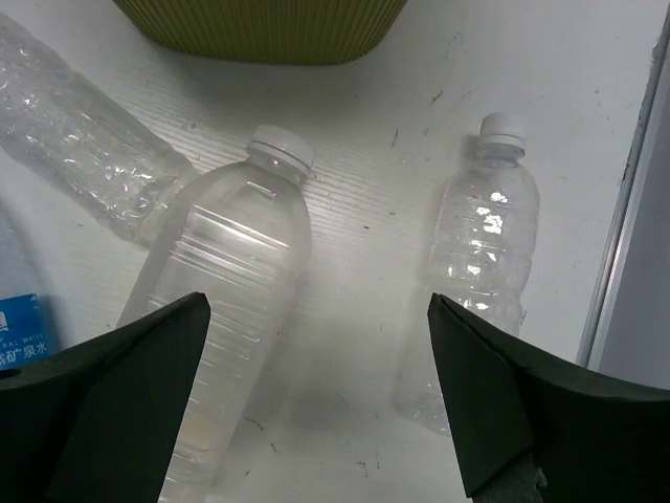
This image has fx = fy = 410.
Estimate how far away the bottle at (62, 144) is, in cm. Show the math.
Actual size ≈ 6.8 cm
Endpoints: (40, 173), (103, 93)
Size in the image = sqrt((103 - 40)^2 + (173 - 93)^2) = 102 px
Distance = focal length * actual size / size in the image = 410 * 6.8 / 102 = 27.3 cm
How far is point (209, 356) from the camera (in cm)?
21.5
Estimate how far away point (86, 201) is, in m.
0.275
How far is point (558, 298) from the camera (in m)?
0.319
